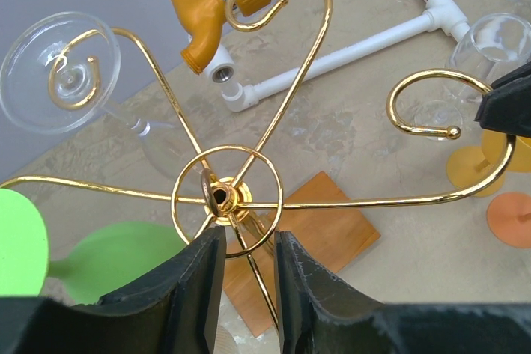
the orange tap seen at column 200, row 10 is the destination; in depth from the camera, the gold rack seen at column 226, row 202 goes farther
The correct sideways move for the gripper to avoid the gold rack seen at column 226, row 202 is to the right.
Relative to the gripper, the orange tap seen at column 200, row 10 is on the left.
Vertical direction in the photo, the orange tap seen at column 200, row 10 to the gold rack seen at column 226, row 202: down.
